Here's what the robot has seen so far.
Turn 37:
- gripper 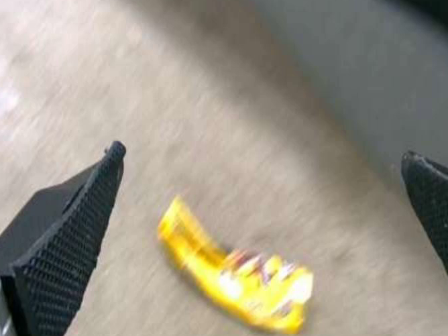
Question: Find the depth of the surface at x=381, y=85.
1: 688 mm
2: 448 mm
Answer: 2: 448 mm

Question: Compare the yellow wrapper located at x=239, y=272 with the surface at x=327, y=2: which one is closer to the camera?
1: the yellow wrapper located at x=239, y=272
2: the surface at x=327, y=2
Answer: 1: the yellow wrapper located at x=239, y=272

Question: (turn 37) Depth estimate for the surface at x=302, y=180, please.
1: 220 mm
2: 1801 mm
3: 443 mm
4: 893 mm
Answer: 3: 443 mm

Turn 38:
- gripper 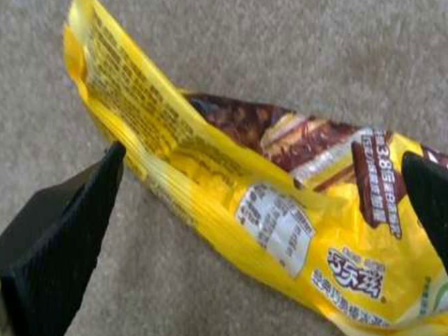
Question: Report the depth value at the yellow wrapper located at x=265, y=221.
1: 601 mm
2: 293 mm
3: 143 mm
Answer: 3: 143 mm

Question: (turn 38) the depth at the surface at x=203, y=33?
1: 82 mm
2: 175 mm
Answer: 2: 175 mm

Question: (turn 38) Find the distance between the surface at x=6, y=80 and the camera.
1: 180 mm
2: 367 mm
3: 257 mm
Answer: 1: 180 mm

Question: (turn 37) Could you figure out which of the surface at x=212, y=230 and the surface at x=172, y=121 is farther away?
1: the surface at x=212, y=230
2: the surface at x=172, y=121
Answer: 2: the surface at x=172, y=121

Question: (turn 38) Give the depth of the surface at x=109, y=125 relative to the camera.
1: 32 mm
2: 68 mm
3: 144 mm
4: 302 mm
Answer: 3: 144 mm

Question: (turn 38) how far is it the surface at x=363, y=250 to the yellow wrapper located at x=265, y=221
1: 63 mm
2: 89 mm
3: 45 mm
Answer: 3: 45 mm

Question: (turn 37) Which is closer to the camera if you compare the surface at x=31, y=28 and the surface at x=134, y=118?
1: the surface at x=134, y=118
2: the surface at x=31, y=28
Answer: 1: the surface at x=134, y=118

